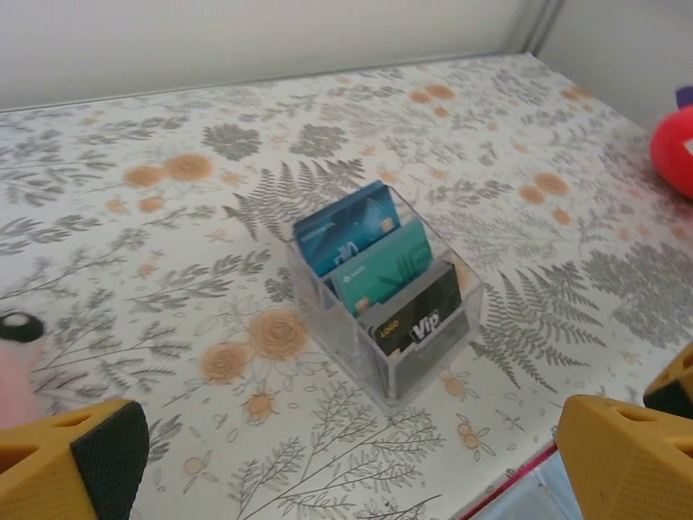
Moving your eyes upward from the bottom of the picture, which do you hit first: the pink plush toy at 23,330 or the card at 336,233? the pink plush toy
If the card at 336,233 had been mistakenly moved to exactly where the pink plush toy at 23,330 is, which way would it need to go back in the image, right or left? right
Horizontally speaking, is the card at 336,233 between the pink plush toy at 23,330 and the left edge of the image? no
